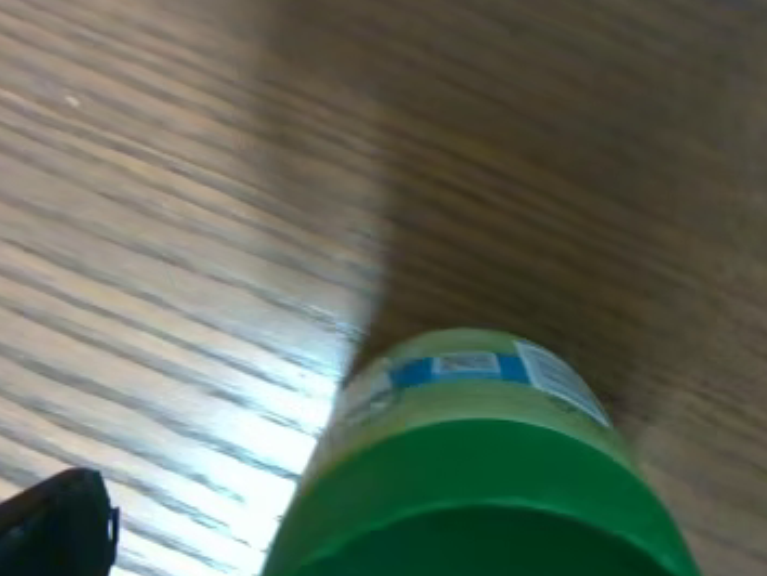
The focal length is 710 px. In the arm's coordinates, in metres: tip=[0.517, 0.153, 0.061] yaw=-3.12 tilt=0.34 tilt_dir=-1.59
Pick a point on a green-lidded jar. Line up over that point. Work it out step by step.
Green-lidded jar: pixel (479, 535)
Going straight down, the gripper lands at: (437, 512)
Offset right in the image: about 0.005 m
Offset up in the image: about 0.003 m
Image right, in the arm's axes = (cos(yaw), sin(yaw)) = (cos(-3.12), sin(-3.12)) = (-1.000, -0.022)
Image up, in the arm's axes = (-sin(yaw), cos(yaw)) = (0.022, -1.000)
Move = offset right * image right + offset up * image up = 0.005 * (-1.000, -0.022) + 0.003 * (0.022, -1.000) = (-0.005, -0.003) m
Goal = tip + move = (0.517, 0.153) + (-0.005, -0.003) = (0.512, 0.150) m
Distance to move = sqrt((-0.005)^2 + (-0.003)^2) = 0.006 m
Lined up before the move (within 0.02 m)? 0.006 < 0.02, so yes
